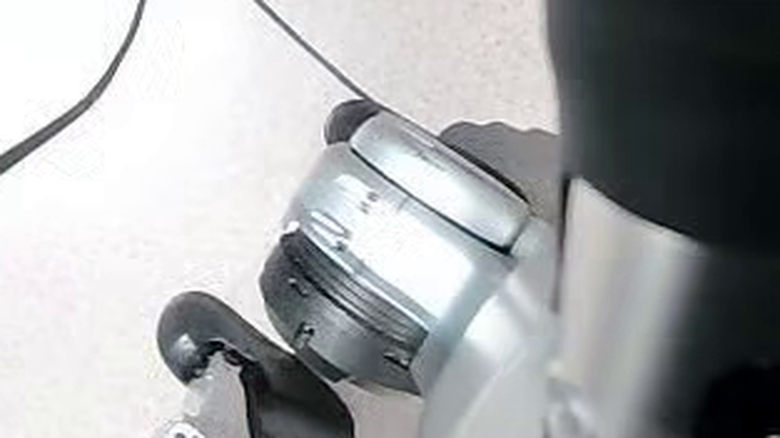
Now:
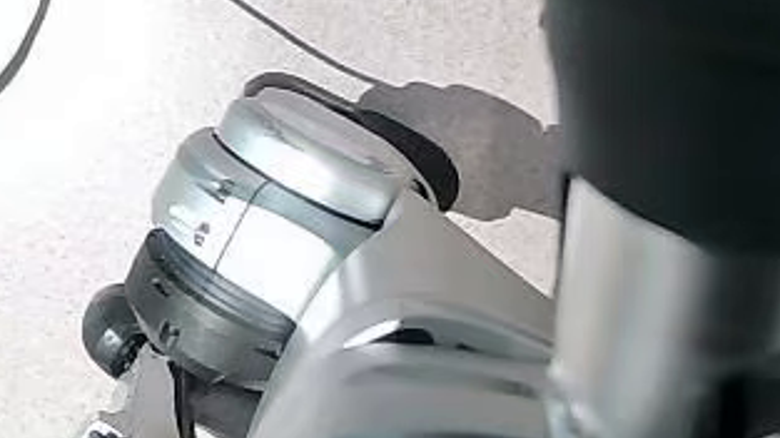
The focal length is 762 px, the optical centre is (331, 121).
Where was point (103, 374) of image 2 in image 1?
[173, 379]
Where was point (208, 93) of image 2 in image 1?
[295, 115]
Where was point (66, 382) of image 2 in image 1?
[134, 383]
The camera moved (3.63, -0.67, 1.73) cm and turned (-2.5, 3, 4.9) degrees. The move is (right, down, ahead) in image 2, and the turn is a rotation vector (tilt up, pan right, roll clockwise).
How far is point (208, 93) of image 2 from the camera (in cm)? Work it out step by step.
Match in image 1: (295, 115)
Lens distortion: small
Corrected for the turn = (295, 115) rotated by (2.5, -3, -4.9) degrees = (253, 86)
Parallax in x = 253 - 208 = 45 px
Pixels from centre = 253 - 331 = -78 px
Depth = (focal length * move right - pixels from centre * move ahead) / parallax = (762 * 3.63 - (-78) * 1.73) / 45 = (2766.06 - (-134.94)) / 45 = 2901 / 45 = 64.5 cm
